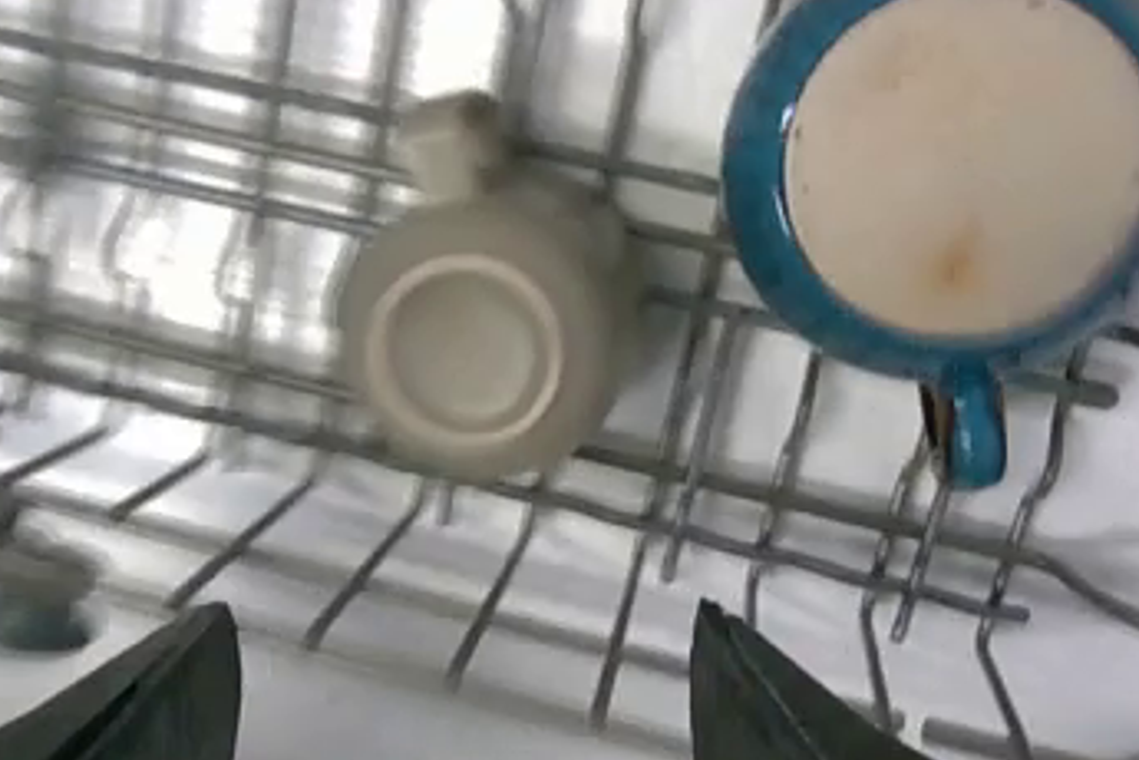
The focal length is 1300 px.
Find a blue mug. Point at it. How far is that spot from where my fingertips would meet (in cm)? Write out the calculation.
Where the fingertips would meet: pixel (457, 641), depth ≈ 14.9 cm
Blue mug: pixel (959, 123), depth ≈ 22.4 cm
Ahead = object depth − fingertip depth = 22.4 − 14.9 = 7.5 cm
Right of the fingertips ≈ 8.4 cm
Down from the fingertips ≈ -8.0 cm
Total distance = √(ahead² + right² + down²) = √(7.5² + 8.4² + (-8.0)²) = 13.8 cm
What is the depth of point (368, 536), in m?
0.354
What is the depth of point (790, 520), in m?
0.324
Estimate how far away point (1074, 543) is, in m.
0.312
